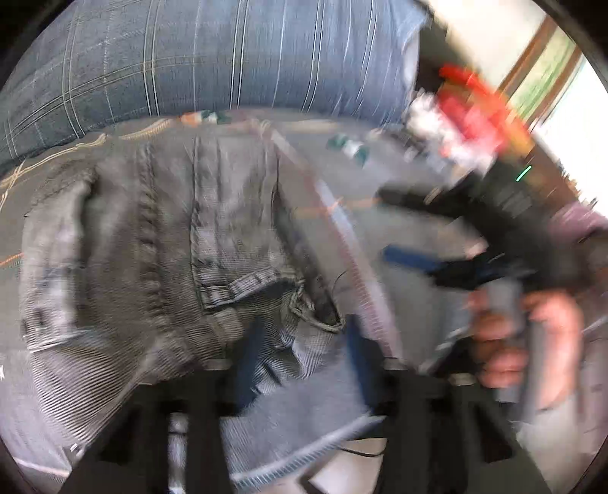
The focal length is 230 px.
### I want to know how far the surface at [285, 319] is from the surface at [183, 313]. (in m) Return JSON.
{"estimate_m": 0.059}

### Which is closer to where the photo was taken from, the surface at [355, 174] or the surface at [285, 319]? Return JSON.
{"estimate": "surface at [285, 319]"}

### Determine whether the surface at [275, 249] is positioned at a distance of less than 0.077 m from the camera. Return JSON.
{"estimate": false}

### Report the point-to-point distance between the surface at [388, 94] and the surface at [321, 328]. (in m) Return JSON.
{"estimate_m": 0.565}

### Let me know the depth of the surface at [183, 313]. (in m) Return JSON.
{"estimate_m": 0.116}

